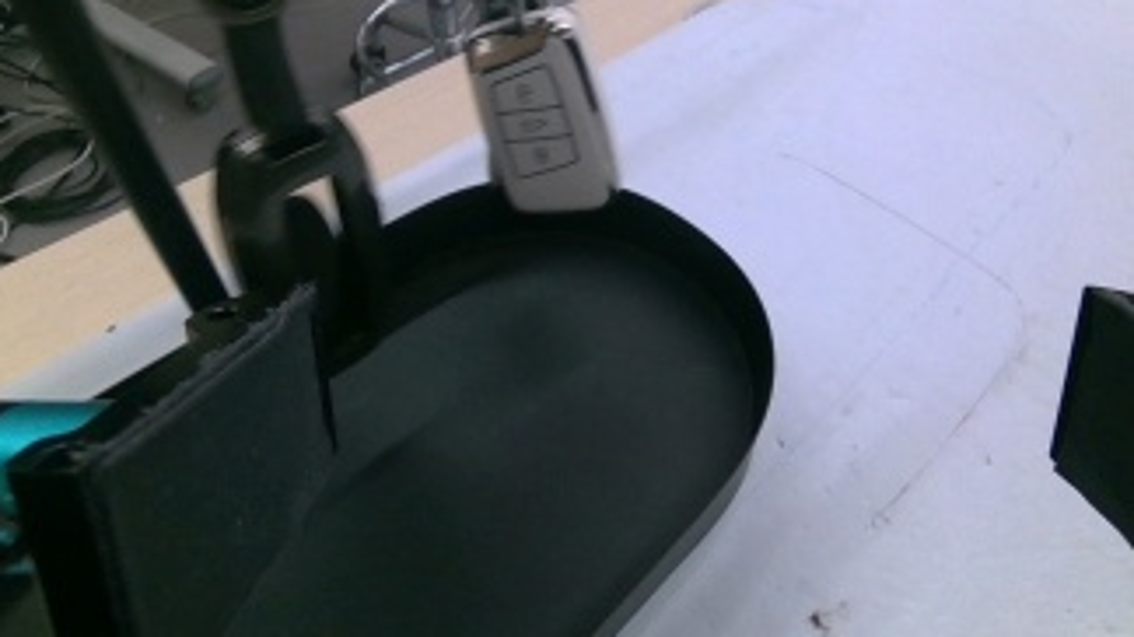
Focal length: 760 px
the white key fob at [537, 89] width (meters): 0.036
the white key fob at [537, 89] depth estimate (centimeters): 21.7
